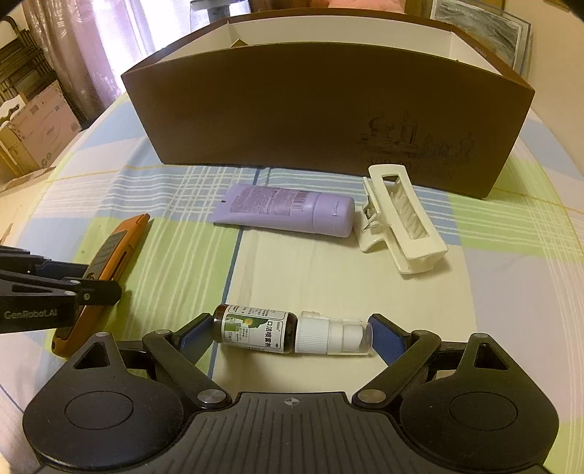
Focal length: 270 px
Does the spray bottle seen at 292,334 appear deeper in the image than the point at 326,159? No.
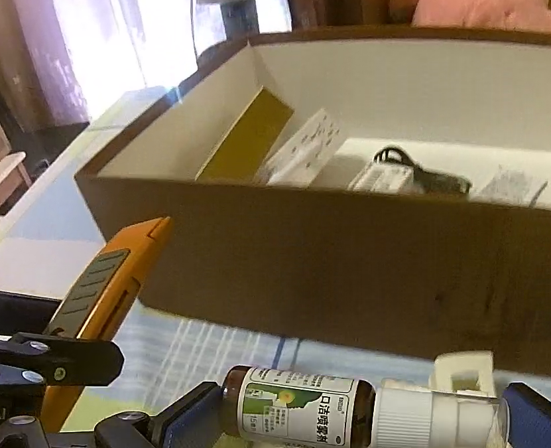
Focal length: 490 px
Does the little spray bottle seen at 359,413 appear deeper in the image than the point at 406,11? No.
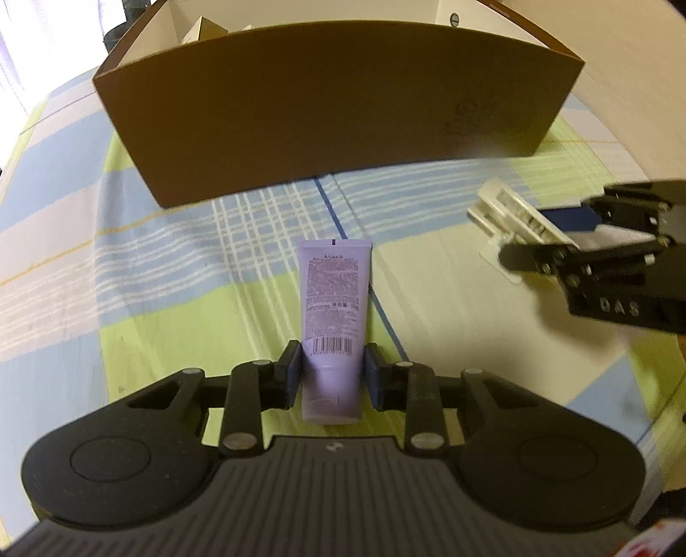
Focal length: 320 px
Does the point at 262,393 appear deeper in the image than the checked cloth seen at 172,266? No.
